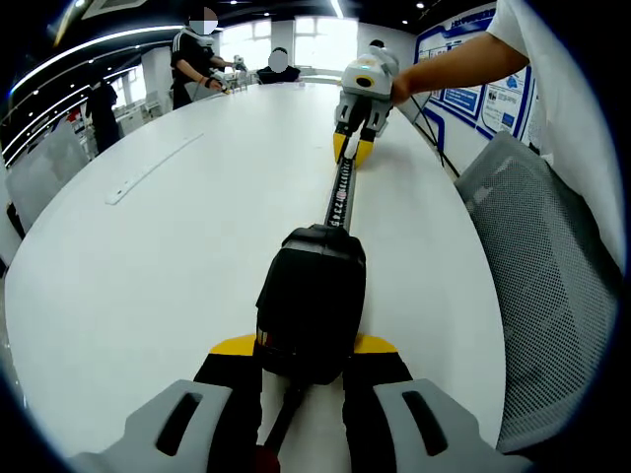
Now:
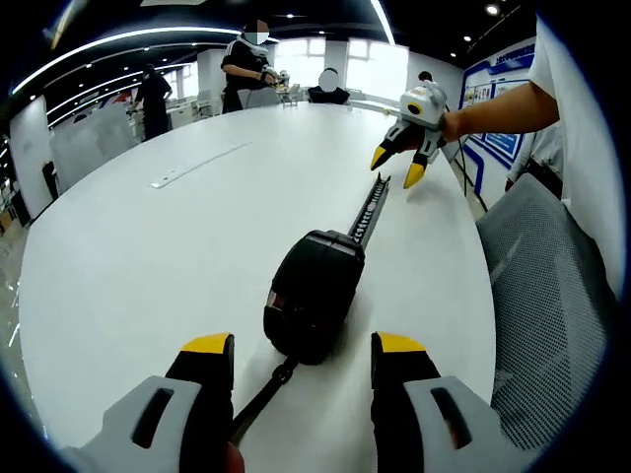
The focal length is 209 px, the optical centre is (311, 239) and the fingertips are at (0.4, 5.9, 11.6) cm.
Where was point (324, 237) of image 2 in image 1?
[311, 240]
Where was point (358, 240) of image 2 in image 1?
[339, 227]
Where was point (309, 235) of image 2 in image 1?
[290, 239]
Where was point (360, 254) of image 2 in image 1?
[359, 255]
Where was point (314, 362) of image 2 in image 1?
[329, 381]
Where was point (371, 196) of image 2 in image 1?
[338, 181]
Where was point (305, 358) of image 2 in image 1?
[316, 380]
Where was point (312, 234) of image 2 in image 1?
[293, 237]
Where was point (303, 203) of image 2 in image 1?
[268, 192]
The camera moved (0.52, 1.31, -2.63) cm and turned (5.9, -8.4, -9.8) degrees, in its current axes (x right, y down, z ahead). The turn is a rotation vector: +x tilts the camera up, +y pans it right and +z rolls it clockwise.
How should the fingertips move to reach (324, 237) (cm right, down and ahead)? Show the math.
Same point in image 1: (311, 240)
Lens distortion: small
Without the rotation = (311, 240) rotated by (-5.9, 8.4, 9.8) degrees = (340, 264)
Parallax in y = 264 - 237 = 27 px
Pixels from centre = 264 - 239 = 25 px
Depth = (focal length · move down - pixels from centre · move ahead) / parallax = (209 · 1.31 - 25 · (-2.63)) / 27 = (273.79 - (-65.75)) / 27 = 339.54 / 27 = 12.6 cm
Right of the camera = (x - centre x) · depth / focal length = (324 - 311) · 12.6 / 209 = 0.8 cm
Down from the camera = (y - centre y) · depth / focal length = (237 - 239) · 12.6 / 209 = -0.1 cm
Offset = (right, down, depth) - fingertips = (0.8, -0.1, 12.6) - (0.4, 5.9, 11.6) = (0.4, -6.0, 1.0) cm
Would closing now pinch that exact spot? no
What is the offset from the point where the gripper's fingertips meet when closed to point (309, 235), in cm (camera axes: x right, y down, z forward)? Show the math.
Same point in image 1: (290, 239)
Lens distortion: small
Without the rotation = (290, 239) rotated by (-5.9, 8.4, 9.8) degrees = (319, 260)
Parallax in y = 260 - 235 = 25 px
Pixels from centre = 260 - 239 = 21 px
Depth = (focal length · move down - pixels from centre · move ahead) / parallax = (209 · 1.31 - 21 · (-2.63)) / 25 = (273.79 - (-55.23)) / 25 = 329.02 / 25 = 13.2 cm
Right of the camera = (x - centre x) · depth / focal length = (309 - 311) · 13.2 / 209 = -0.1 cm
Down from the camera = (y - centre y) · depth / focal length = (235 - 239) · 13.2 / 209 = -0.3 cm
Offset = (right, down, depth) - fingertips = (-0.1, -0.3, 13.2) - (0.4, 5.9, 11.6) = (-0.5, -6.2, 1.6) cm
Would closing now pinch that exact spot? no
